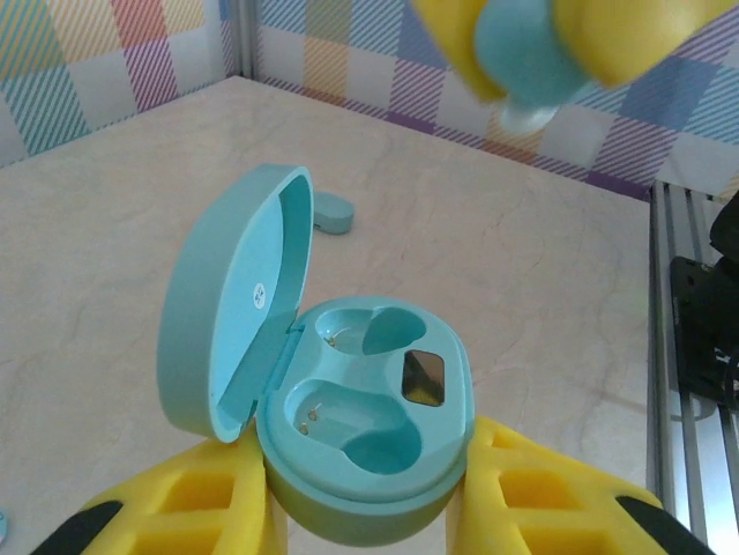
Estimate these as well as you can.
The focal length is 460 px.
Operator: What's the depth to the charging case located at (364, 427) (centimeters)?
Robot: about 8.2 centimeters
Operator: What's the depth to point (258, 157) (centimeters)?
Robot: about 59.8 centimeters
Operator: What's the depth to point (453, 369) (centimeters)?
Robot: about 9.3 centimeters
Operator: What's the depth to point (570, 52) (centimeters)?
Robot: about 6.3 centimeters
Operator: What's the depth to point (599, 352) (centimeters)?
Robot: about 40.2 centimeters
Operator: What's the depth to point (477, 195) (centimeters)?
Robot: about 58.5 centimeters
